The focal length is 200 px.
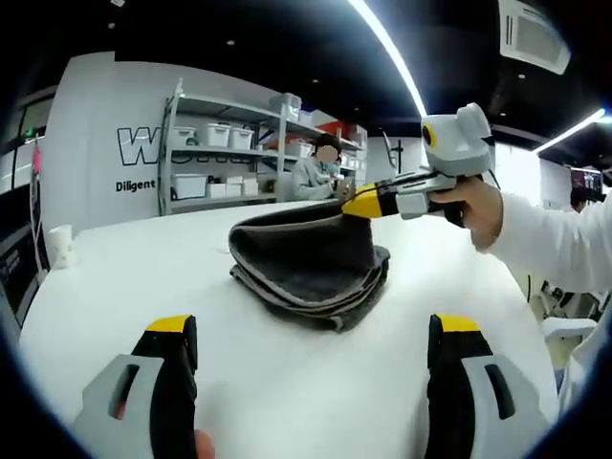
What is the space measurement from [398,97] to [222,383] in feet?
15.300

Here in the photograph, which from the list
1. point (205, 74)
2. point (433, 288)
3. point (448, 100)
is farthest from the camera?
point (448, 100)

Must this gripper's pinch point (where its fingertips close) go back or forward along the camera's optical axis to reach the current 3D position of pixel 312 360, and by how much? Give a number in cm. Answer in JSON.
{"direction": "forward", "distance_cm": 2.6}

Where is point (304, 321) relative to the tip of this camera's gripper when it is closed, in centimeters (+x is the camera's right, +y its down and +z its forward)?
(-0.3, 5.1, 8.0)

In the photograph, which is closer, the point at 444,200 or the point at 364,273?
the point at 444,200

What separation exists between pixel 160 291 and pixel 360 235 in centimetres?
28.7

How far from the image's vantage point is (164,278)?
0.255 m

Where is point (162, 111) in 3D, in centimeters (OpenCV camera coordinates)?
(-186.1, -148.1, 170.8)

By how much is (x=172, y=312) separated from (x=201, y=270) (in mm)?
124

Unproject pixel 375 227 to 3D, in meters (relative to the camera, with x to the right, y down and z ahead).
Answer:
(0.237, -0.006, 0.702)

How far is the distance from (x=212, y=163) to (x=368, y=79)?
2.955m

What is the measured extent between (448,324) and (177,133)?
7.735 ft

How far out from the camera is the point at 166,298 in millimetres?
207

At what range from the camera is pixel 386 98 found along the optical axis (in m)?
3.441

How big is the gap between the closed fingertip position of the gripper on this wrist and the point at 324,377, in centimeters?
7.1

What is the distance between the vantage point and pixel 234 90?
2.470 meters

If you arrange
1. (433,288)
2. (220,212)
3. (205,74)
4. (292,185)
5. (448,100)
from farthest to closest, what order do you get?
1. (448,100)
2. (205,74)
3. (292,185)
4. (220,212)
5. (433,288)

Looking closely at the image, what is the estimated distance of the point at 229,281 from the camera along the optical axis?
0.279 meters

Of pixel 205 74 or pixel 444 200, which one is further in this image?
pixel 205 74

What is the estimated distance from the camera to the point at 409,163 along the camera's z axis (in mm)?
5745

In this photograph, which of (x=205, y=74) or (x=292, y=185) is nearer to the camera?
(x=292, y=185)

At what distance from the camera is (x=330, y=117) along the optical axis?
4.657m

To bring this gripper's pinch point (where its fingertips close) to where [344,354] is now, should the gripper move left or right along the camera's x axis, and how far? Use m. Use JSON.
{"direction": "right", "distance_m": 0.035}

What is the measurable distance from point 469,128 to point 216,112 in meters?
2.801

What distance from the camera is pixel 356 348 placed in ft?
0.536

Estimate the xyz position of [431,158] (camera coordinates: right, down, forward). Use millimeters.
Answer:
(144, -83, 197)

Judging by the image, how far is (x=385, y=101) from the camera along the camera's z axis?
3589 mm
